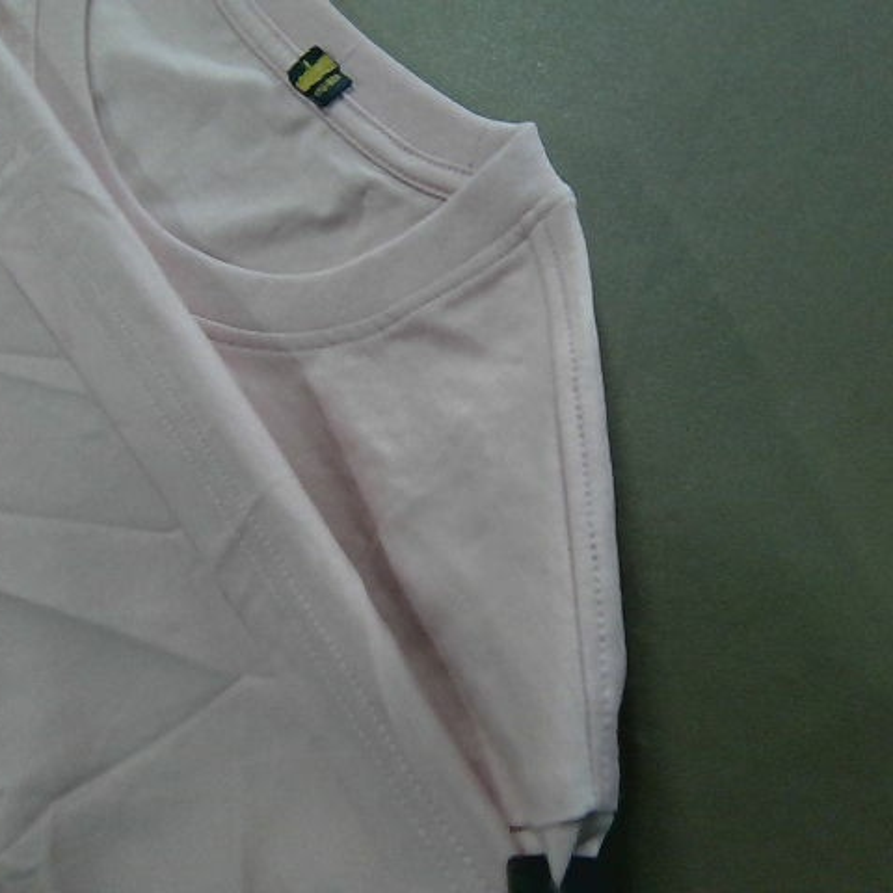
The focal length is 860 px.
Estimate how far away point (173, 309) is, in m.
0.227
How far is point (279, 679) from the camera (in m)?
0.203
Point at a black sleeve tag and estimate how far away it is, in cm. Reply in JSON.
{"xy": [315, 75], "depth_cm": 23.9}
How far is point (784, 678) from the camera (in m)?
0.191
